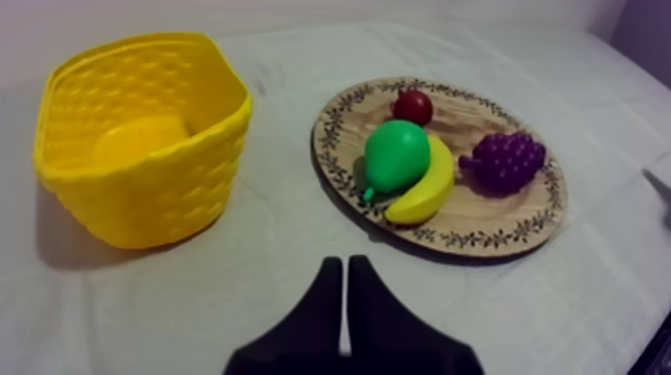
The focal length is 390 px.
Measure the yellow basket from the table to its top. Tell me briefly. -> As it sits, the yellow basket is 4.5 inches tall.
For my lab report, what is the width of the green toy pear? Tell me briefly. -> Width-wise, the green toy pear comes in at 2.5 inches.
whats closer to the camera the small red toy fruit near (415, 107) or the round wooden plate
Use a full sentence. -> Weighing the small red toy fruit near (415, 107) against the round wooden plate for camera distance, the nearer is the round wooden plate.
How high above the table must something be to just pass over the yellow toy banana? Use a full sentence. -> Measured up from the table, the highest point of the yellow toy banana is at 1.6 inches.
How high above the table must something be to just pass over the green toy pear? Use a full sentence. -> Measured up from the table, the highest point of the green toy pear is at 2.5 inches.
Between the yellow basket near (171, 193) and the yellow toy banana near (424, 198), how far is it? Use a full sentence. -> The distance from the yellow toy banana near (424, 198) to the yellow basket near (171, 193) is 8.6 inches.
